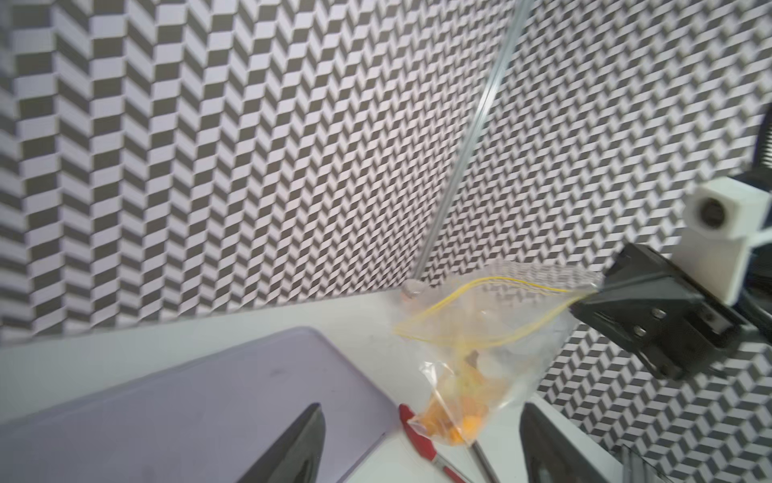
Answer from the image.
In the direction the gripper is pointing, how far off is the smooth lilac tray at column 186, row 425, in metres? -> 0.143 m
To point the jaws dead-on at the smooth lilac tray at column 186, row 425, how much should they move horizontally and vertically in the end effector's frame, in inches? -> 10.4 in left, 9.4 in down
